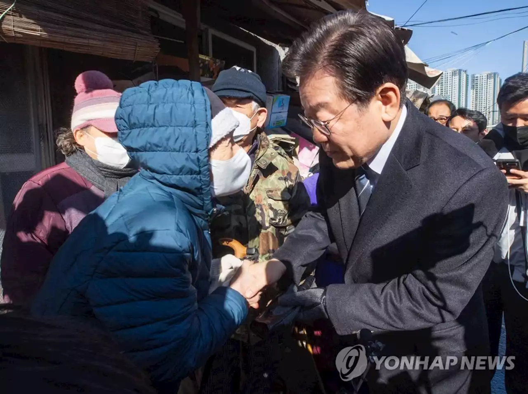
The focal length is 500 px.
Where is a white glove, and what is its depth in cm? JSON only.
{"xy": [223, 271], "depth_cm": 159.6}
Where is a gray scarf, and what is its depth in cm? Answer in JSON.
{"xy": [100, 172], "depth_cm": 172.9}
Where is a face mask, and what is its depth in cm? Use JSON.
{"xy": [230, 174], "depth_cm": 138.5}
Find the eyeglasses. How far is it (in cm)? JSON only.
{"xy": [320, 123], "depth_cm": 138.7}
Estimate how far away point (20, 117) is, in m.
2.052
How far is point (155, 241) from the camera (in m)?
1.168
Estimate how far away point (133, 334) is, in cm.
116.4
